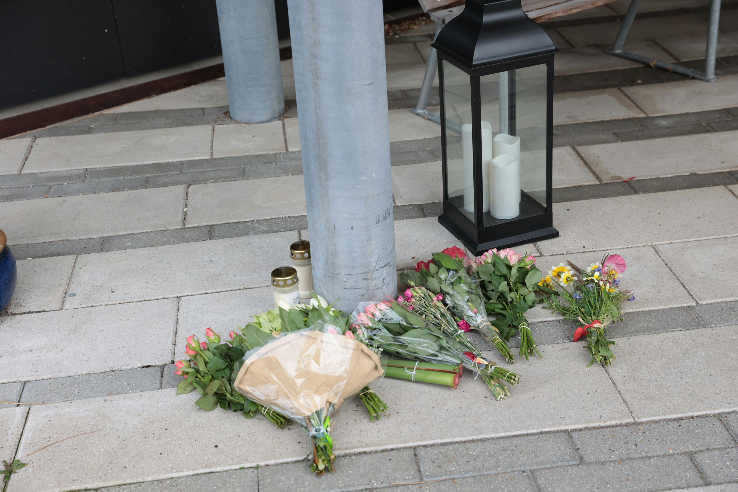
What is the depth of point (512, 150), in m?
3.293
